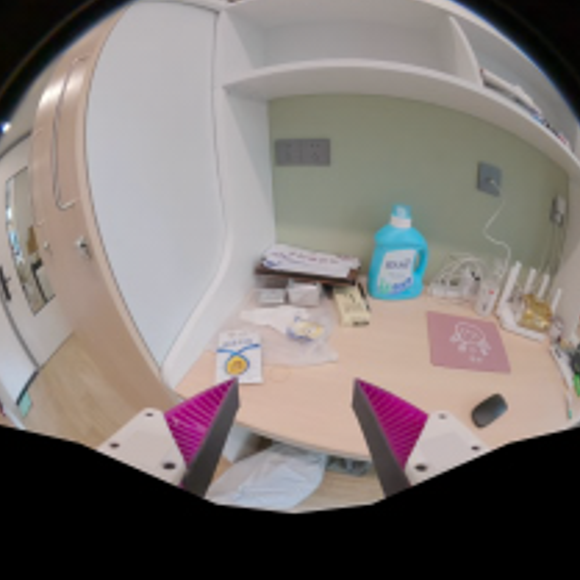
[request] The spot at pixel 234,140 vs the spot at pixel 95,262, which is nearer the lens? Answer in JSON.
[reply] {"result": "spot at pixel 95,262"}
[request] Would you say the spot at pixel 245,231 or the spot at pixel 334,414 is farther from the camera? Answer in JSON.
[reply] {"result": "spot at pixel 245,231"}
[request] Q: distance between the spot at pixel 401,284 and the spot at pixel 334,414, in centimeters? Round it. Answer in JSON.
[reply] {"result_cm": 43}
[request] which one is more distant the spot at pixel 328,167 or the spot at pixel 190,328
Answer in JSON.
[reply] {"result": "spot at pixel 328,167"}
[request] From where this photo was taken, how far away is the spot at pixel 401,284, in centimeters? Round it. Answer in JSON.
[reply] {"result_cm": 65}
